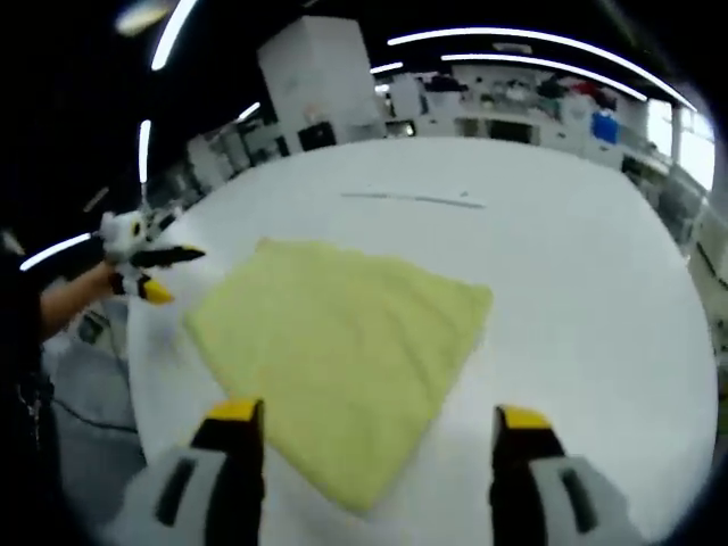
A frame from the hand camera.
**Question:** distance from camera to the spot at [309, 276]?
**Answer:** 28.1 cm

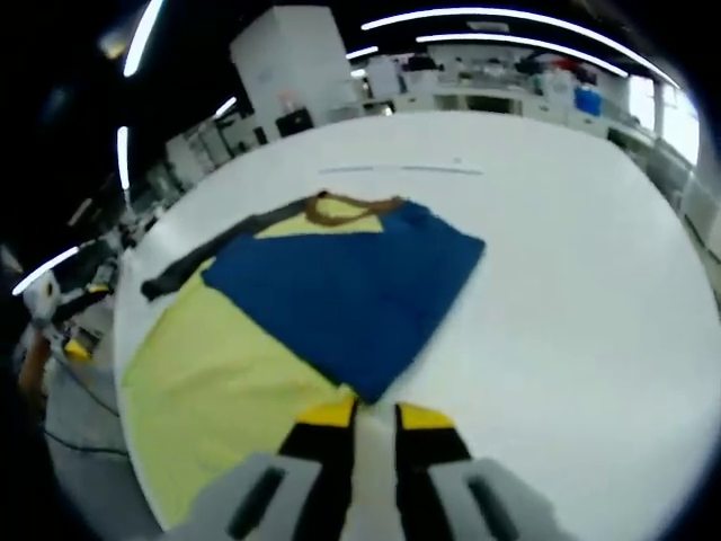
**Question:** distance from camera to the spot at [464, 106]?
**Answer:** 204.5 cm

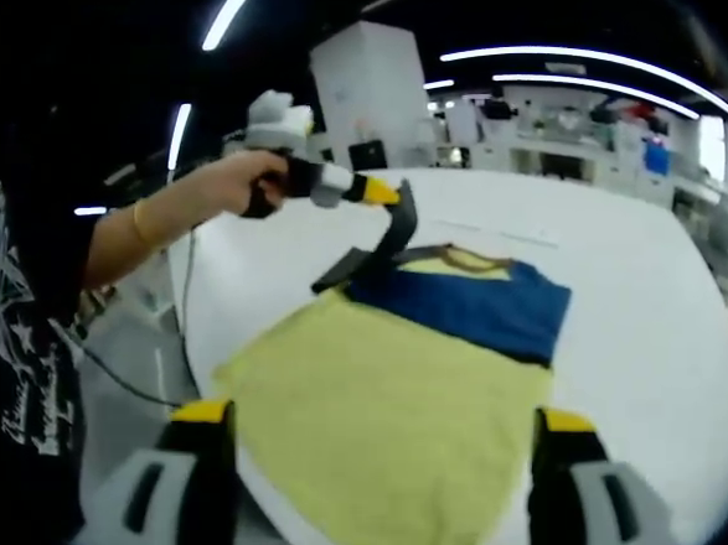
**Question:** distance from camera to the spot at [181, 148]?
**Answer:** 382.2 cm

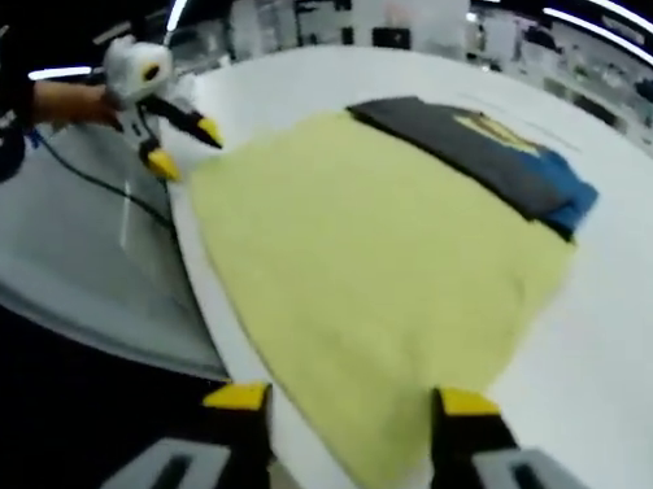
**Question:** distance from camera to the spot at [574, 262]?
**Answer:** 15.3 cm

